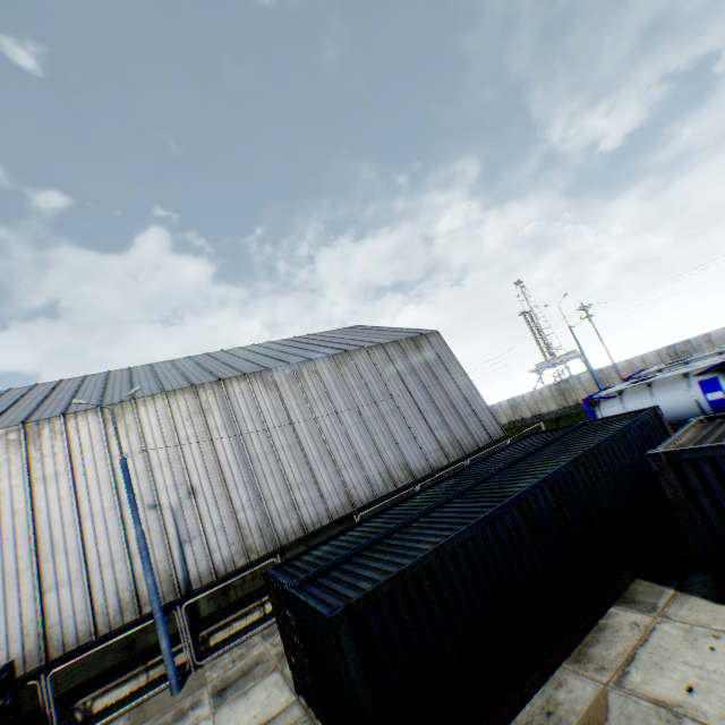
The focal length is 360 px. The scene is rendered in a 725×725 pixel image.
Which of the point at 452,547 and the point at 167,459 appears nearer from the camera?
the point at 452,547

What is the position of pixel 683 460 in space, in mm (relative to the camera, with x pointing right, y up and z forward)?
(6243, -1905, 7047)

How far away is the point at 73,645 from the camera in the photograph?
1333cm

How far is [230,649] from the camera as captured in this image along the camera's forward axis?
1327 centimetres

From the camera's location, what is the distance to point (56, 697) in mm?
12641

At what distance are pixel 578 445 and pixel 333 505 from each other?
12671 mm

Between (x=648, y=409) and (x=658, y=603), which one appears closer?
(x=658, y=603)

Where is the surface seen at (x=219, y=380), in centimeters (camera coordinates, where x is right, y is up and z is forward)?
(-828, -101, 2095)

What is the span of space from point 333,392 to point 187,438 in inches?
343

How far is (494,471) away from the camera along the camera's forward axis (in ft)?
36.6

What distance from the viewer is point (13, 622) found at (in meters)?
13.1

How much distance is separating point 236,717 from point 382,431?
15126mm

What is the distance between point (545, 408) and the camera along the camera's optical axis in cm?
4203

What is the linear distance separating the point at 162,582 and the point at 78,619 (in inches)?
111

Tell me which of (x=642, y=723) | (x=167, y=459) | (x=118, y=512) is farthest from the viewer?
(x=167, y=459)

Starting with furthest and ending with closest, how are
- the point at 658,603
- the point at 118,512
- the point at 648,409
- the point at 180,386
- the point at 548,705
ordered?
the point at 180,386 > the point at 118,512 > the point at 648,409 > the point at 658,603 > the point at 548,705

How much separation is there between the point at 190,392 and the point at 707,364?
25.6 metres

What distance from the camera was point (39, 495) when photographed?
50.3ft

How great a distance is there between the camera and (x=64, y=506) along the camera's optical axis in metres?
15.4

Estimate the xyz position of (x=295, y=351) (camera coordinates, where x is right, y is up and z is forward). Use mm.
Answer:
(-5160, 824, 27750)

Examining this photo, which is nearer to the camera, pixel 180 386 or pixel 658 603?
pixel 658 603

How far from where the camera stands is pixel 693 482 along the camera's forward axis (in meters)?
6.98

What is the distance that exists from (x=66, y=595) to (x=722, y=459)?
2070cm
